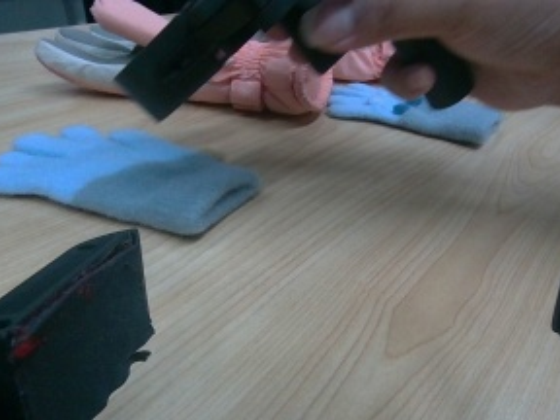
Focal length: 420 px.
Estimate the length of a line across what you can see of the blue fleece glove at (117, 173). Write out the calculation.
Actual size ≈ 13.3 cm
Edge pixels: (11, 151), (245, 200)
Size in pixels = √((245 - 11)² + (200 - 151)²) = 239 px
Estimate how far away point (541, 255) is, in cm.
21.1
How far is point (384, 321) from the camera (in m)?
0.167
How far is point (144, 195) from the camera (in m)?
0.198
